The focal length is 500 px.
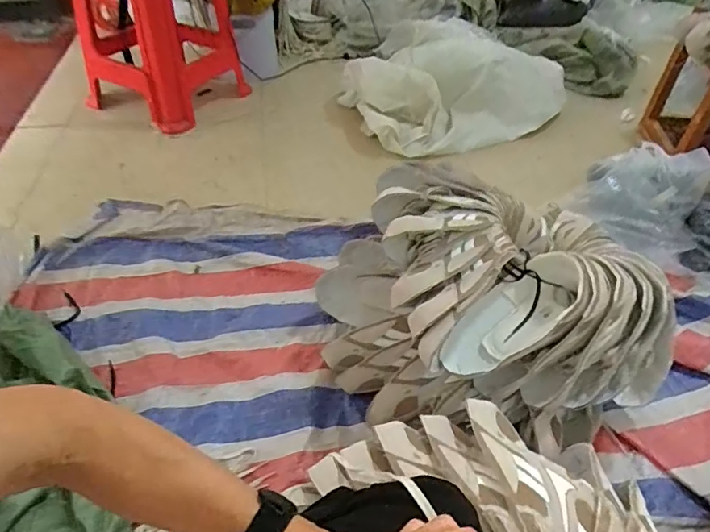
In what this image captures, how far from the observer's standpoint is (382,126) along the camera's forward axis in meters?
1.437

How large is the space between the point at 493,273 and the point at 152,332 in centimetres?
63.4

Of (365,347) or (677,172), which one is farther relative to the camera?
(677,172)

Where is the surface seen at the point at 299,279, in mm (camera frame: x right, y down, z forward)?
(-120, 29, 1089)

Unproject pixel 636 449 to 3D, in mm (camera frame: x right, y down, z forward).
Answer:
(465, 304, 831)

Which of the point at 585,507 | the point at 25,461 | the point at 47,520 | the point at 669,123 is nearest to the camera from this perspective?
the point at 25,461

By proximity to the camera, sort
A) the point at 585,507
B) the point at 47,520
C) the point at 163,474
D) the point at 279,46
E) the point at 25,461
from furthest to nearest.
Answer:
1. the point at 279,46
2. the point at 47,520
3. the point at 585,507
4. the point at 163,474
5. the point at 25,461

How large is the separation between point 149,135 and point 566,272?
115.2 cm

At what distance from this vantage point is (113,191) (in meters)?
1.364

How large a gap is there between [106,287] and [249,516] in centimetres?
83.0

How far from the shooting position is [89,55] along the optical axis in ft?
4.622

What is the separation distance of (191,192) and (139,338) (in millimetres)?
525

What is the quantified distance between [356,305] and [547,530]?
54.7cm

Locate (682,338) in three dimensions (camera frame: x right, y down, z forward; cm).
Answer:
(64.5, 14.4, 98.7)

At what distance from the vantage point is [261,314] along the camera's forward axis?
100.9 centimetres

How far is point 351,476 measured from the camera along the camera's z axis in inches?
22.57

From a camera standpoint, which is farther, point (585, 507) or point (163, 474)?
point (585, 507)

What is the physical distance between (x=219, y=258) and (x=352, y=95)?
81.9 centimetres

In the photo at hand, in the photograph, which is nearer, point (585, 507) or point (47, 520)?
point (585, 507)

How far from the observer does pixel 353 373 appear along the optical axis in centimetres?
84.4

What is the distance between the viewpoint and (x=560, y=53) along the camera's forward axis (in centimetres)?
185.2

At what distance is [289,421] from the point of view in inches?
32.40

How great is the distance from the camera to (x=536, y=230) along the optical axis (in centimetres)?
90.7
